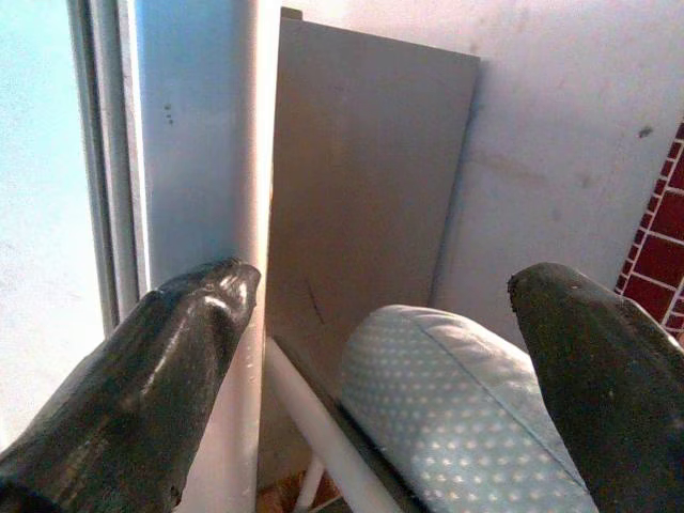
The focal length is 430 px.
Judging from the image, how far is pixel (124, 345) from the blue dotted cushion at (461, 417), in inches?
About 8.2 in apart.
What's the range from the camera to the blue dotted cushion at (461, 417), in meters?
Depth: 0.232 m.
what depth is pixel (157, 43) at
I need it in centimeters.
Its depth is about 8.4 cm.
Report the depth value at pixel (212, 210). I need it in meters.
I'd estimate 0.099 m.
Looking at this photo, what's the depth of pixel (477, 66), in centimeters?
Roughly 66.8 cm.
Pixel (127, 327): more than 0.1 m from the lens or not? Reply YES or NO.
NO
